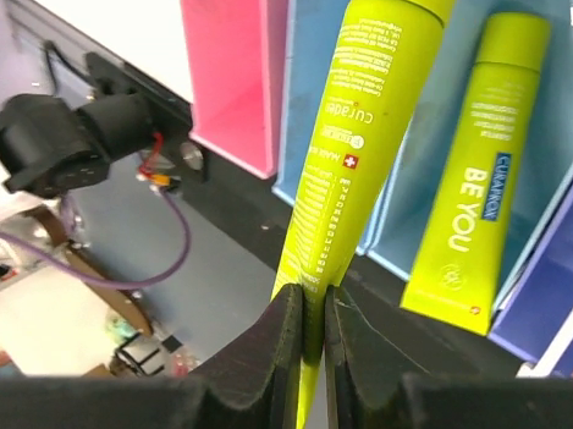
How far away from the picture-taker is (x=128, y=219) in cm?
73.2

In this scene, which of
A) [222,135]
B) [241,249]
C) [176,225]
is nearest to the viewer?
[222,135]

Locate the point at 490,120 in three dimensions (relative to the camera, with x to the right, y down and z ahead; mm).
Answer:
(92, -43, 212)

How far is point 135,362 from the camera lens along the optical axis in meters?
2.097

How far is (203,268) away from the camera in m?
0.633

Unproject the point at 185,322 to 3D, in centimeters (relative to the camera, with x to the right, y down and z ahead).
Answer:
(-16.3, 17.5, 78.9)

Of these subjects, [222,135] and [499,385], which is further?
[222,135]

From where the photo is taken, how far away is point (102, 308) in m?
2.681

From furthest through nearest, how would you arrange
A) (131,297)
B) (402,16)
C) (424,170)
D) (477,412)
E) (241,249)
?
(131,297), (241,249), (424,170), (402,16), (477,412)

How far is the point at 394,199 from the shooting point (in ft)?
0.831

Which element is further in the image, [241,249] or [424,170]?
[241,249]

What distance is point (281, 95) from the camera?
28.4cm

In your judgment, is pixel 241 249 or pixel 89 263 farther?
pixel 89 263

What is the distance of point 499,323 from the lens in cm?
23.0

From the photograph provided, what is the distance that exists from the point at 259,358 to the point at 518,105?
18.1cm

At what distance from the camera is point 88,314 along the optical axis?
266.8 centimetres

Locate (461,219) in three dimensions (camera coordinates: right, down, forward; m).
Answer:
(0.084, 0.002, 0.225)

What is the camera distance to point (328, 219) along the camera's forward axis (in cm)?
13.5

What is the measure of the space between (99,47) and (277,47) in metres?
0.355

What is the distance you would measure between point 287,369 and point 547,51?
216mm

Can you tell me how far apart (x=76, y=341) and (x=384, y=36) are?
2769 mm
